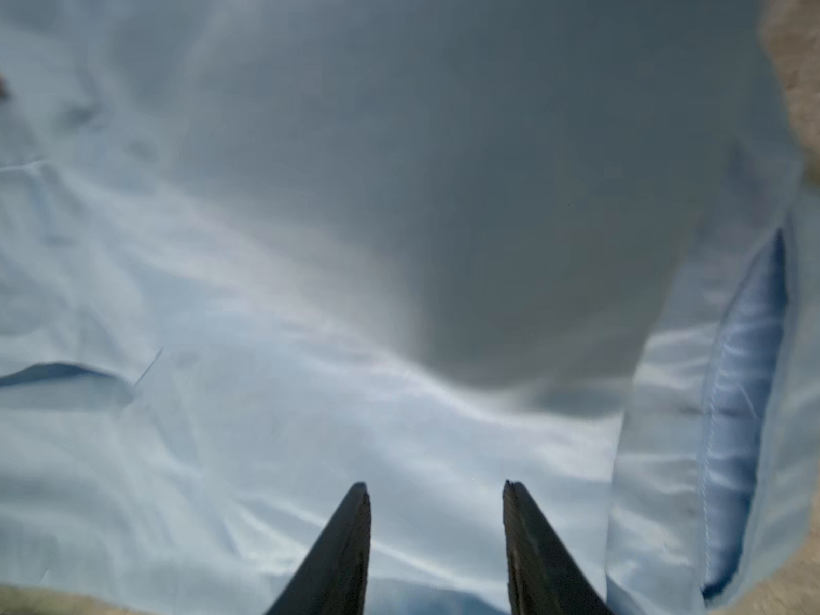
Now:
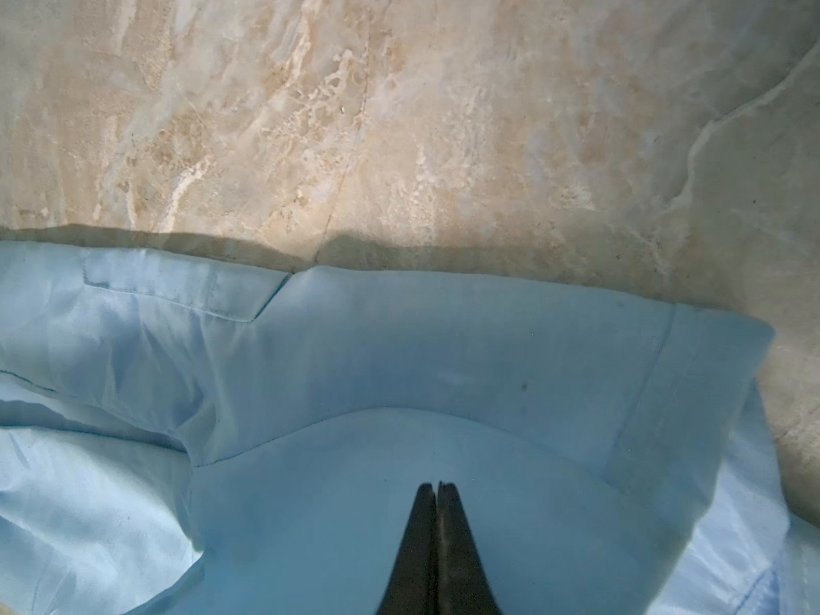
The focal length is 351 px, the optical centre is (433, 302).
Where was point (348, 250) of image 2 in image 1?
out of view
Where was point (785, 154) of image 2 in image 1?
out of view
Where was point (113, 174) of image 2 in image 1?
out of view
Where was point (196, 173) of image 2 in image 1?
out of view
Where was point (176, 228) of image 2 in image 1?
out of view
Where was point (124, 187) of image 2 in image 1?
out of view
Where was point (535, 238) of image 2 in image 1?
out of view
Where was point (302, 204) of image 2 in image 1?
out of view
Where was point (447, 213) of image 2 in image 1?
out of view
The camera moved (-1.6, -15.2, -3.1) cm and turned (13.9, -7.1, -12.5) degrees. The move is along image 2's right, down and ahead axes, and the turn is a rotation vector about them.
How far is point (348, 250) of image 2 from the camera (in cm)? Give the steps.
In image 1: out of view, so can't triangulate
Estimated depth ≈ 15.6 cm
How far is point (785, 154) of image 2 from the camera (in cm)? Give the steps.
In image 1: out of view, so can't triangulate
Estimated depth ≈ 10.3 cm
